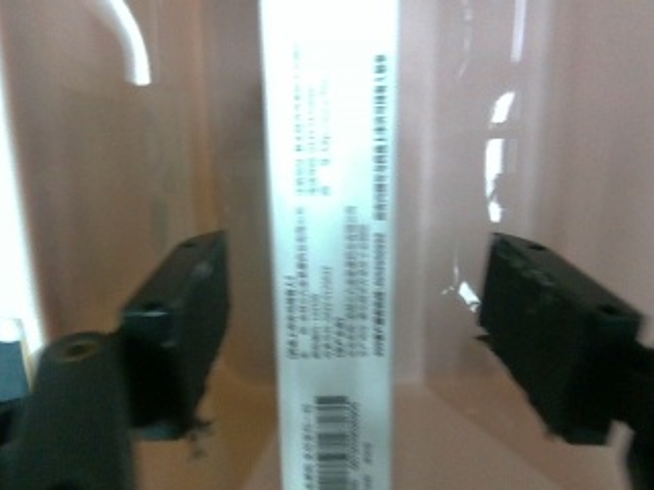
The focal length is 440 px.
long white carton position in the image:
<330, 235>
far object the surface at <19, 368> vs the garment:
can't see any garment
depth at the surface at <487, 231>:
7.6 inches
